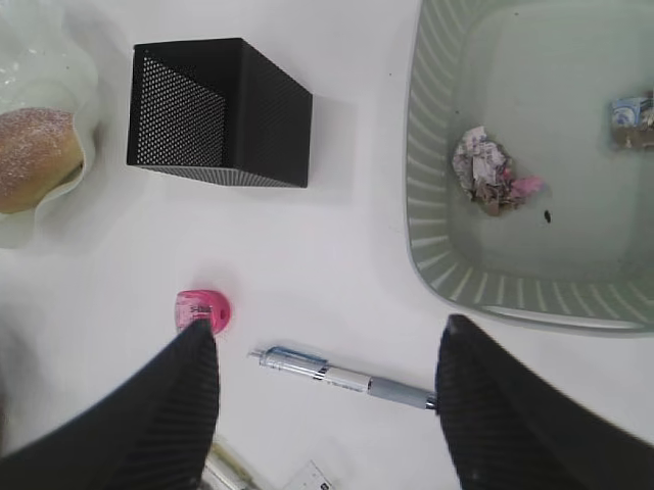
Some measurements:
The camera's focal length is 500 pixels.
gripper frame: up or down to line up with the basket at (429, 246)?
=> down
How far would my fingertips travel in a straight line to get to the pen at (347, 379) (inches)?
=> 9.7 inches
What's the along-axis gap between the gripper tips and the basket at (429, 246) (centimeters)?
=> 15.6 centimeters
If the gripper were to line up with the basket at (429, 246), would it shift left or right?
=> right
